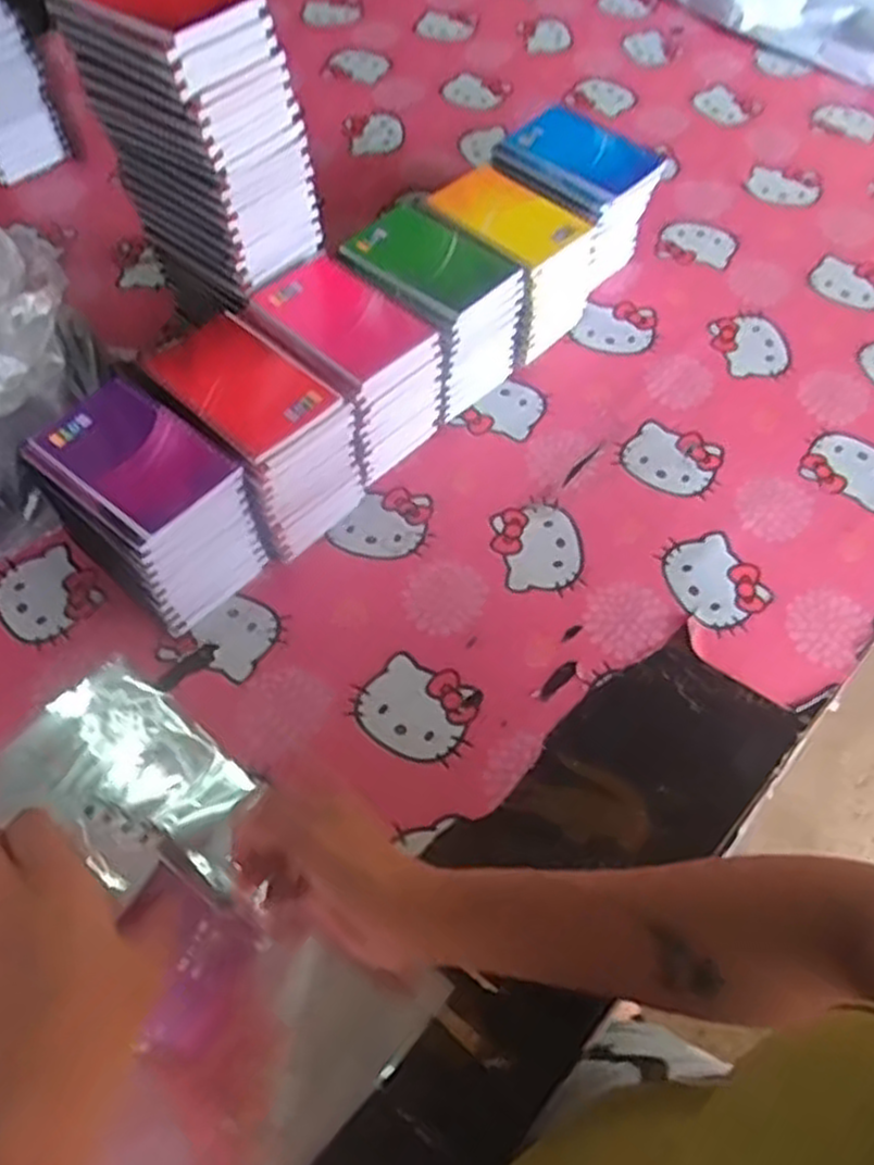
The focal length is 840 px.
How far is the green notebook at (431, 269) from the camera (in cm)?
68.2
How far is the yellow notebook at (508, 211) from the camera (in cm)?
73.4
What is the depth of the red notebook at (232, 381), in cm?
60.3
